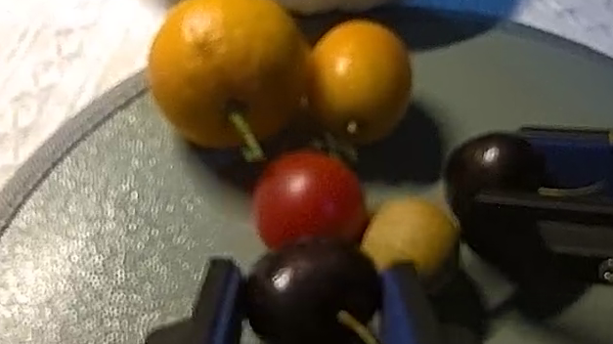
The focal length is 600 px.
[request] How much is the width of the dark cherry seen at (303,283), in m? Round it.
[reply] Just about 0.03 m.
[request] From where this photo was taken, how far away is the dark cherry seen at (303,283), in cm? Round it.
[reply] The camera is 11 cm from the dark cherry seen at (303,283).
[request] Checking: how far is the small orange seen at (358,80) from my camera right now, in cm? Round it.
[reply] Maybe 16 cm.
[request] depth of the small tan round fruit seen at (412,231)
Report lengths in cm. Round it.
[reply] Roughly 14 cm from the viewpoint.
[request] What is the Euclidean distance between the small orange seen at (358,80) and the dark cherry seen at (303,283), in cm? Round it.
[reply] Around 6 cm.
